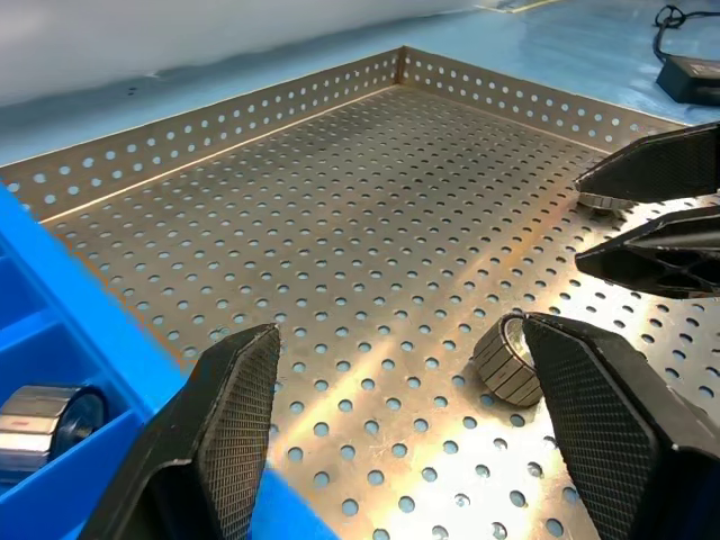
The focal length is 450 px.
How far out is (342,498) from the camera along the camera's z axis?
0.17m

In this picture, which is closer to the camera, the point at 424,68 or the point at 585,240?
the point at 585,240

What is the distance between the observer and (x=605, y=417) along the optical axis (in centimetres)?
7.2

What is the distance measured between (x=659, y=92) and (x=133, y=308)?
2.006 ft

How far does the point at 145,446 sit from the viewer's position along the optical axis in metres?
0.06

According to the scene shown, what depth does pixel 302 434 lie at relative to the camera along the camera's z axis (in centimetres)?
18.4

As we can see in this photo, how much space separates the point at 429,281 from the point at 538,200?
0.425ft

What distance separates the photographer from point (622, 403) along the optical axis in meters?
0.07

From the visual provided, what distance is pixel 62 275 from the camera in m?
0.17

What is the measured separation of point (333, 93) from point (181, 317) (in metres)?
0.29

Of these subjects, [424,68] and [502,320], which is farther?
[424,68]

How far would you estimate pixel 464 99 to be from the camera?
0.46 metres

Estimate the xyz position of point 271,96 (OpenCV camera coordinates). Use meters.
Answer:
(-0.077, -0.153, 0.378)

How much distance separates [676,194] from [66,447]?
251mm

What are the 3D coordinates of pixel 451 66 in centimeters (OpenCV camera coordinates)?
(9.2, -21.4, 45.3)

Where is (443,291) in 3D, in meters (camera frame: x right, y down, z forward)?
(0.046, 0.010, 0.253)

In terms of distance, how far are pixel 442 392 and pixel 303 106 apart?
1.013 ft

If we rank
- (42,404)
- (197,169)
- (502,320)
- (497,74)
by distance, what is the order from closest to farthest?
(42,404), (502,320), (197,169), (497,74)

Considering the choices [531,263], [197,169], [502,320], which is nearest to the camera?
[502,320]

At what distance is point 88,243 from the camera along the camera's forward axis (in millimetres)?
270

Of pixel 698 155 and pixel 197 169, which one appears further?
pixel 197 169

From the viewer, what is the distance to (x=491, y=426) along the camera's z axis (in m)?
0.19

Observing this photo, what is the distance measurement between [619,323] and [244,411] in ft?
0.75
